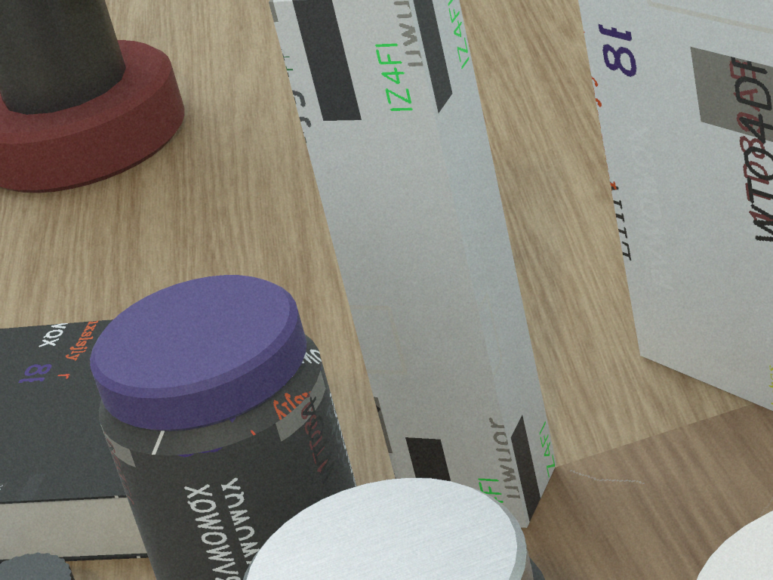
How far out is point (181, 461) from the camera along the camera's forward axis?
20.87 inches

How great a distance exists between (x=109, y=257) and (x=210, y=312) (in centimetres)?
33.9

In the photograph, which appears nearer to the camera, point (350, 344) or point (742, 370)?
point (742, 370)

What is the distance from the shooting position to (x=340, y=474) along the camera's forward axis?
1.841 feet

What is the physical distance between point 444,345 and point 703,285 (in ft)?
0.361

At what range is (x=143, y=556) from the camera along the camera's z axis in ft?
2.223

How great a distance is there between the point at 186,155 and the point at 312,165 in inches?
14.96

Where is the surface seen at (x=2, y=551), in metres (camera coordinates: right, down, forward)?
(-0.142, 0.097, 0.692)

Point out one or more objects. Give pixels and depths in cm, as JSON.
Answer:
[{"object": "jar", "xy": [217, 421], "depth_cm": 52.7}]

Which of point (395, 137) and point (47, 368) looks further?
point (47, 368)

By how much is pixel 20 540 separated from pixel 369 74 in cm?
23.8

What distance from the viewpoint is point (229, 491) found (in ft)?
1.756

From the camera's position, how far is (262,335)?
1.756 feet

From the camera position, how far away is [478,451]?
24.88 inches

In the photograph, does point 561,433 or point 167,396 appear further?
point 561,433

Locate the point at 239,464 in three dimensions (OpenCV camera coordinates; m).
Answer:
(-0.042, 0.049, 0.531)

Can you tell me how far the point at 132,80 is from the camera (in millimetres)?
968

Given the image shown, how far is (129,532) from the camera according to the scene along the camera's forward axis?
2.213ft
